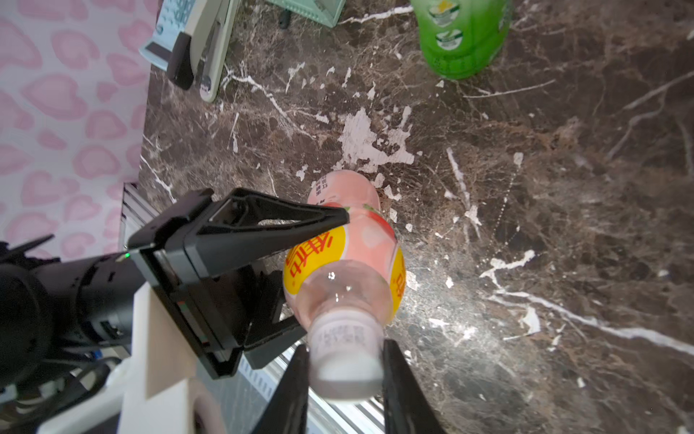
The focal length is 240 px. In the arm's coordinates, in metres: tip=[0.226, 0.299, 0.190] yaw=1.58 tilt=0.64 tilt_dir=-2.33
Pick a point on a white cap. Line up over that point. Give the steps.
White cap: pixel (345, 333)
Going straight down, the gripper lands at: (346, 356)
Gap right in the picture ≈ 0.004 m
Gap up in the picture ≈ 0.013 m
Picture right, in the arm's axes = (cos(yaw), sin(yaw)) = (cos(1.58), sin(1.58)) = (-0.009, 1.000)
Picture up, in the arm's axes = (-sin(yaw), cos(yaw)) = (-1.000, -0.009)
Move = gap right * picture right + gap up * picture up = 0.004 * (-0.009, 1.000) + 0.013 * (-1.000, -0.009) = (-0.013, 0.004) m
New position = tip + move = (0.226, 0.299) + (-0.013, 0.004) = (0.213, 0.303) m
Length of the move = sqrt((-0.013)^2 + 0.004^2) = 0.014 m
Lined up already (within 0.02 m)? 0.014 < 0.02, so yes
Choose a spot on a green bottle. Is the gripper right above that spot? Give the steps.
Green bottle: pixel (463, 28)
Going straight down, the gripper lands at: (346, 356)
Gap right in the picture ≈ 0.035 m
Gap up in the picture ≈ 0.168 m
Picture right, in the arm's axes = (cos(yaw), sin(yaw)) = (cos(1.58), sin(1.58)) = (-0.009, 1.000)
Picture up, in the arm's axes = (-sin(yaw), cos(yaw)) = (-1.000, -0.009)
Move = gap right * picture right + gap up * picture up = 0.035 * (-0.009, 1.000) + 0.168 * (-1.000, -0.009) = (-0.168, 0.033) m
New position = tip + move = (0.226, 0.299) + (-0.168, 0.033) = (0.058, 0.332) m
Length of the move = sqrt((-0.168)^2 + 0.033^2) = 0.171 m
Lined up (within 0.02 m)? 0.171 >= 0.02, so no
